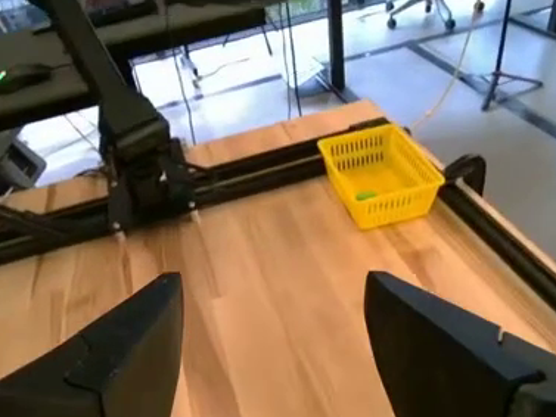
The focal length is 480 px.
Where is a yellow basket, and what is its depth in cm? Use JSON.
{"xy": [385, 179], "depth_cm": 66.7}
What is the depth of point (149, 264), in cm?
61.2
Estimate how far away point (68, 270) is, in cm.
62.8
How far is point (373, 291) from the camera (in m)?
0.102
